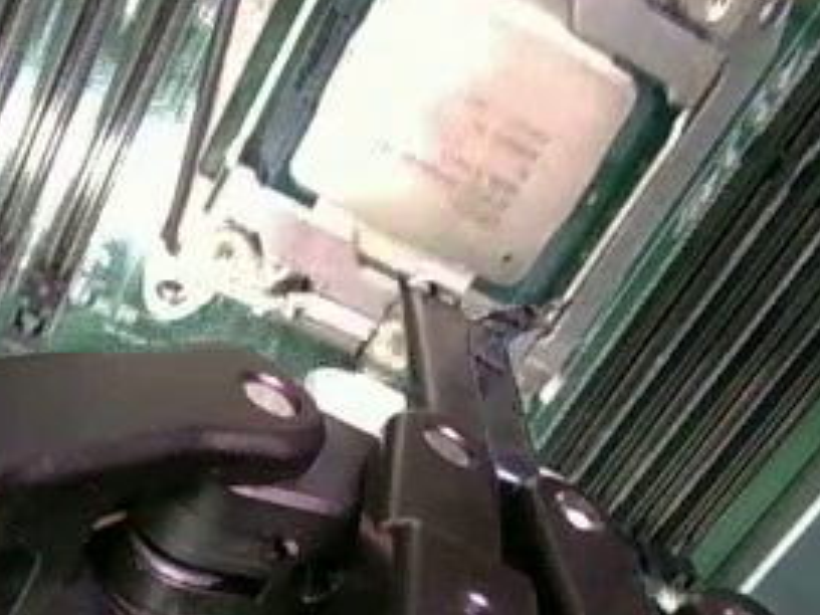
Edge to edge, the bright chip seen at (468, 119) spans 1.7 inches.
